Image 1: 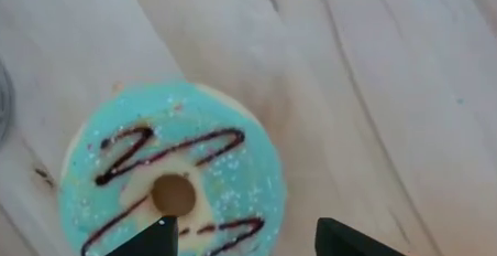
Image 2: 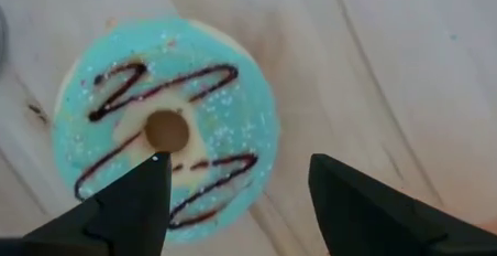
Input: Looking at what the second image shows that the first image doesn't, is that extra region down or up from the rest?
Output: down
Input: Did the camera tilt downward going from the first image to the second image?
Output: yes
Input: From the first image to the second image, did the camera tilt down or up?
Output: down
